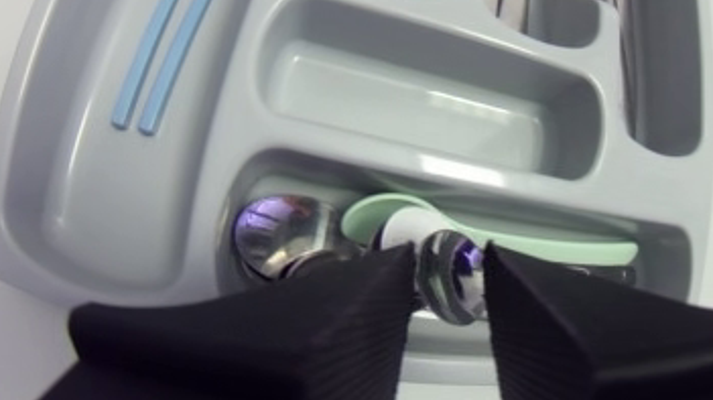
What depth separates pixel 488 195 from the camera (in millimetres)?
152

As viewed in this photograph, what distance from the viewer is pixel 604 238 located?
183mm

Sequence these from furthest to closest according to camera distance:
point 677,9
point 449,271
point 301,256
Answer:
point 677,9 > point 301,256 > point 449,271

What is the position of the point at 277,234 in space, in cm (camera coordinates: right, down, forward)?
(-2.6, 1.1, 14.9)

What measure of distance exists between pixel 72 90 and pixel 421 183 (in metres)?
0.14

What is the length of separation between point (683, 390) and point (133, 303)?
13.9 cm

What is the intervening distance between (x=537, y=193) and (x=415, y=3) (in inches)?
3.08

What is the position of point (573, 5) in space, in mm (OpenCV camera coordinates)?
(94, -85, 174)

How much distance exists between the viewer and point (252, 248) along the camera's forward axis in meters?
0.15

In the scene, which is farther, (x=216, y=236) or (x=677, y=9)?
(x=677, y=9)

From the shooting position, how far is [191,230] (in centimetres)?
13.3

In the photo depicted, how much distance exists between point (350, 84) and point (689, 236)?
0.16 meters

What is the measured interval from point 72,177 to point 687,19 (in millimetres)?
292

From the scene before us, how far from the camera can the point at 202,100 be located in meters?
0.17

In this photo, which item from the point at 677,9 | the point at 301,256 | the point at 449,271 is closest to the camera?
the point at 449,271

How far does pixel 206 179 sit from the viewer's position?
5.27 inches

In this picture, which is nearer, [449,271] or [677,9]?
[449,271]

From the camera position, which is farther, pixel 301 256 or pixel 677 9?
pixel 677 9

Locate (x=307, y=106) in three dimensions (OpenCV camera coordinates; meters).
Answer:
(-0.019, -0.034, 0.171)

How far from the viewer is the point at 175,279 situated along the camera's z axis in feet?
0.44

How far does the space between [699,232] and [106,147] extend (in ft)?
0.82

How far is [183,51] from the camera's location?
173 mm

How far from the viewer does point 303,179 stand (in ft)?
0.54
